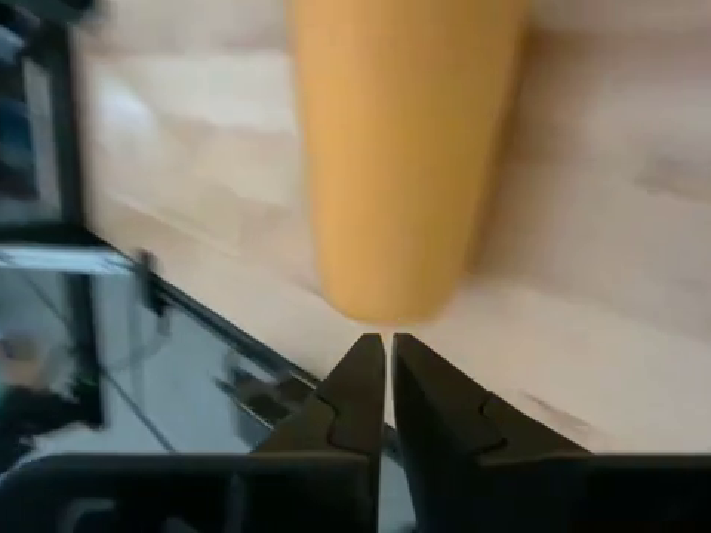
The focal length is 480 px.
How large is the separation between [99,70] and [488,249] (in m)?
0.456

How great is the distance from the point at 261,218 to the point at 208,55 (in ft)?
0.410

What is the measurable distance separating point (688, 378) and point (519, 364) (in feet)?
0.204

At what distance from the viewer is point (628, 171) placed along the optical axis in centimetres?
16.8

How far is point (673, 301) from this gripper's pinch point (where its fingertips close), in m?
0.116

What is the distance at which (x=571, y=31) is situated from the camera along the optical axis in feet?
0.569

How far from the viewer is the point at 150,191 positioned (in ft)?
1.444

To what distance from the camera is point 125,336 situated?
55.6 cm

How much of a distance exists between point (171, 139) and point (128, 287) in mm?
203

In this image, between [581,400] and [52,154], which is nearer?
[581,400]

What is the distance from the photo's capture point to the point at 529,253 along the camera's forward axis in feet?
0.650

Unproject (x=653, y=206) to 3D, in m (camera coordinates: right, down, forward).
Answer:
(0.102, -0.020, 0.165)

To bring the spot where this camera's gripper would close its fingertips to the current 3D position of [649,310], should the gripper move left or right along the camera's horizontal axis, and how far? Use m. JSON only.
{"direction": "right", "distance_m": 0.096}

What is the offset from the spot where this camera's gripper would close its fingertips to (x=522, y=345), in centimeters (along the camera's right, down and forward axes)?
(6.4, 1.5, 9.8)

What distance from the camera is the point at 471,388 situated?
7.7cm

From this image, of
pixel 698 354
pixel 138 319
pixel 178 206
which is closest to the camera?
pixel 698 354

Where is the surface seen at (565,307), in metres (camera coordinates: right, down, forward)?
(0.083, 0.016, 0.192)

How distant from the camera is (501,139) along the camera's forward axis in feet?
0.650

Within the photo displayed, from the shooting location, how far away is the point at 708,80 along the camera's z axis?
149mm

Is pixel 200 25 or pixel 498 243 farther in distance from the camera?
pixel 200 25

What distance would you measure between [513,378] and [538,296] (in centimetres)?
4.0

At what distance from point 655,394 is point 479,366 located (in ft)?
0.235

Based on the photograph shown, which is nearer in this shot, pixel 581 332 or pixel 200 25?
pixel 581 332

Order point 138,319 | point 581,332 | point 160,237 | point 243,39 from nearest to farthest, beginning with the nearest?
point 581,332, point 243,39, point 160,237, point 138,319

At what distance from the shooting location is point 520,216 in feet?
0.650

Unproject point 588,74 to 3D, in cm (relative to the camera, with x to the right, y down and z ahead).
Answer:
(8.3, -6.9, 17.2)

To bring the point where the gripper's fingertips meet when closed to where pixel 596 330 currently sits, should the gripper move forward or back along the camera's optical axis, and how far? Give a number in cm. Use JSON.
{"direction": "forward", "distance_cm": 7.6}
